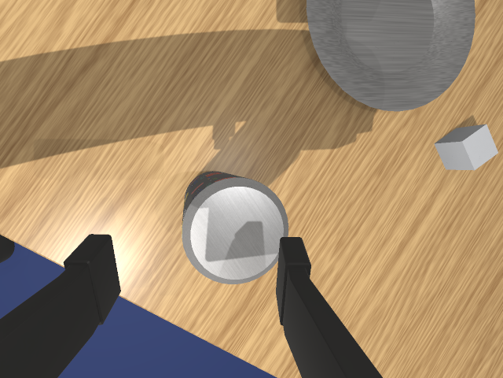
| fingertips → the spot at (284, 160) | 7.4 inches. |
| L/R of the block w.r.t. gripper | Right. |
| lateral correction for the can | Right. |
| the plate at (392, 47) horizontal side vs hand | Right. |
